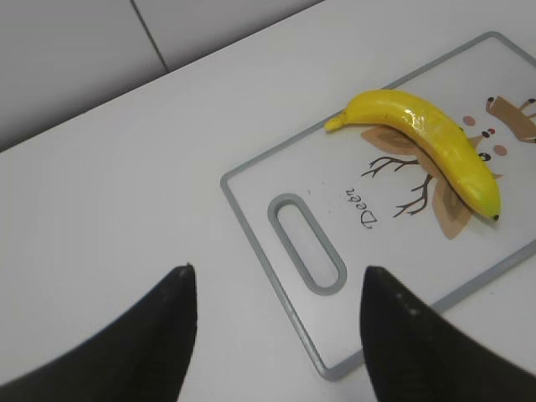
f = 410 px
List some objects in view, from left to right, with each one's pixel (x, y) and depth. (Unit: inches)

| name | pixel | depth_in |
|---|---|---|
| white cutting board | [355, 211] | 16.1 |
| yellow banana | [444, 141] | 15.5 |

